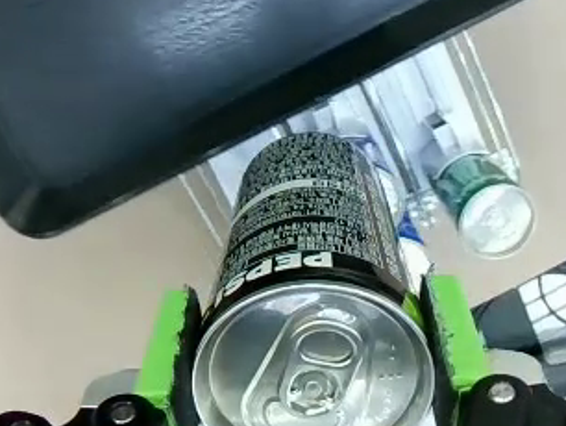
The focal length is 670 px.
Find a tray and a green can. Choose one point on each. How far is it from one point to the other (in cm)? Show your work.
Tray: at (135, 6), depth: about 37.8 cm
Green can: at (492, 212), depth: about 41.4 cm
Gap across the image: about 25.4 cm
Depth gap = 41.4 - 37.8 = 3.6 cm
Distance = sqrt(gap across the image^2 + depth gap^2) = sqrt(25.4^2 + 3.6^2) = 25.7 cm
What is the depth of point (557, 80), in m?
0.533
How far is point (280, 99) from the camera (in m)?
0.372
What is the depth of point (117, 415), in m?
0.115
